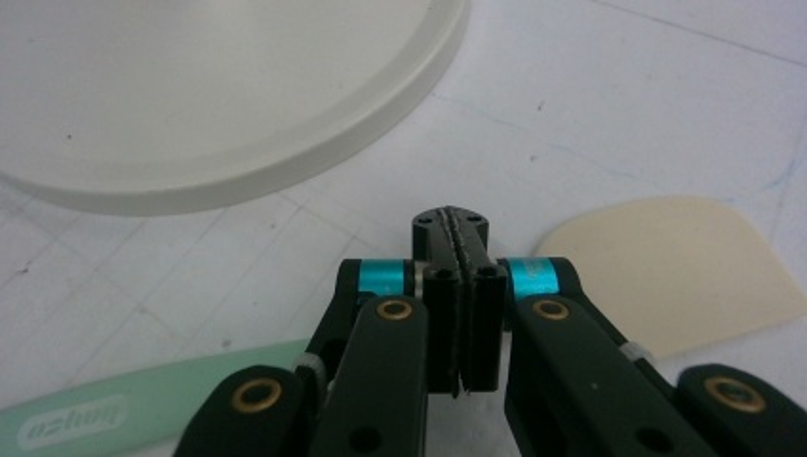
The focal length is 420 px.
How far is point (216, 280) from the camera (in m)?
0.12
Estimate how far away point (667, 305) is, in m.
0.11
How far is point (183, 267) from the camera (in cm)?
12.0
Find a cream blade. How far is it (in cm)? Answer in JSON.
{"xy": [669, 273], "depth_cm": 11.2}
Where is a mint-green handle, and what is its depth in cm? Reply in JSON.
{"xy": [117, 412], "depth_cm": 10.3}
